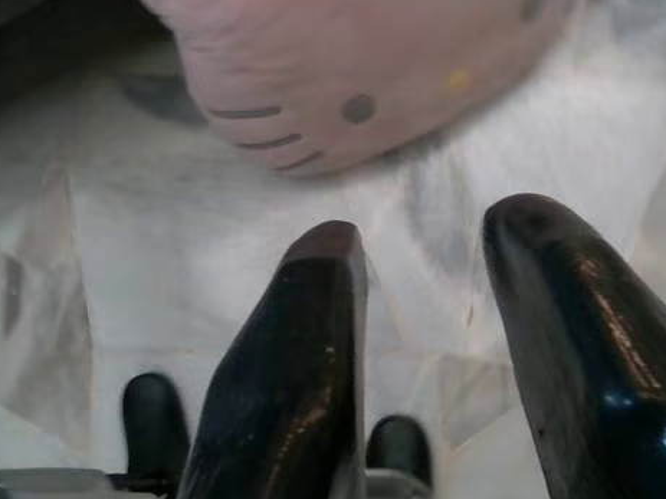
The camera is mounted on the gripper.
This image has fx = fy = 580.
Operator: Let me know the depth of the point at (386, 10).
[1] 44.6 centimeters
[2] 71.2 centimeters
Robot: [1] 44.6 centimeters
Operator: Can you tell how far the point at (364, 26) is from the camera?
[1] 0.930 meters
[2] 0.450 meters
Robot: [2] 0.450 meters
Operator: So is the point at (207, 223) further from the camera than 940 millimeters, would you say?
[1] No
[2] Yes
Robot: [1] No
